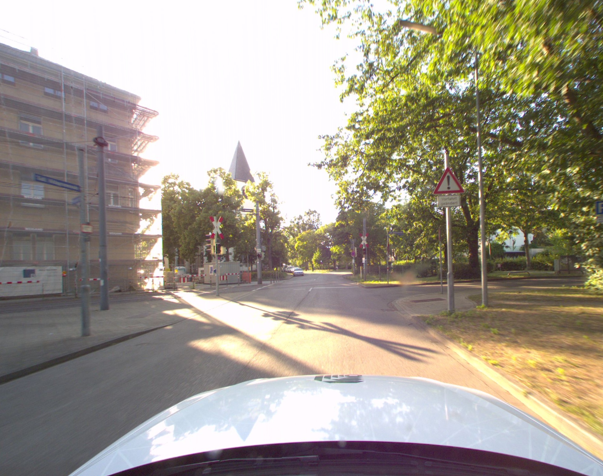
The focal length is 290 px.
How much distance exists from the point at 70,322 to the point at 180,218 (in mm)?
42669

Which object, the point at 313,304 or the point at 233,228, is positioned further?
the point at 233,228

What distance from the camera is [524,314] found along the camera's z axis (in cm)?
662

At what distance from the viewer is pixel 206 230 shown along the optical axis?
43.5m

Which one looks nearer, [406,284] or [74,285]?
[406,284]

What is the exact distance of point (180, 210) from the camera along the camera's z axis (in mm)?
48517

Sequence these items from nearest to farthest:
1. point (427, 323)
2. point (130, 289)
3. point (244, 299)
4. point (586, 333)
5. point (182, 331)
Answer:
1. point (586, 333)
2. point (427, 323)
3. point (182, 331)
4. point (244, 299)
5. point (130, 289)

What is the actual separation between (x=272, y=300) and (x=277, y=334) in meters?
7.20

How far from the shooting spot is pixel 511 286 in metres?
14.0

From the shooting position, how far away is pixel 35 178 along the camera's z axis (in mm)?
6806

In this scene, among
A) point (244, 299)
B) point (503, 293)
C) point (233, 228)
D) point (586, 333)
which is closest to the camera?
point (586, 333)

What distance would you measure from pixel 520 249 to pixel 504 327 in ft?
194

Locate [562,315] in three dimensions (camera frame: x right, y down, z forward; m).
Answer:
(6.21, 1.80, 6.15)

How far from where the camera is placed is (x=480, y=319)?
21.4 ft

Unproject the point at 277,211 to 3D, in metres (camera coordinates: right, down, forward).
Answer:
(-3.61, -4.26, 50.07)

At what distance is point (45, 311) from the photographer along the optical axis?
1298cm

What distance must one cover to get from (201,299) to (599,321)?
50.7 feet

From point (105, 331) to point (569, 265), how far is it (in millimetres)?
27947

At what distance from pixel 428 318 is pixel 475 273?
14.8 meters

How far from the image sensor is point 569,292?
9691mm

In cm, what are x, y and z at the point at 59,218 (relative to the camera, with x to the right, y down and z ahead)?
(-1675, -122, 2286)

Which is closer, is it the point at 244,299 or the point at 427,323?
the point at 427,323

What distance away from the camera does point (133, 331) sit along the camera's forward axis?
804 centimetres
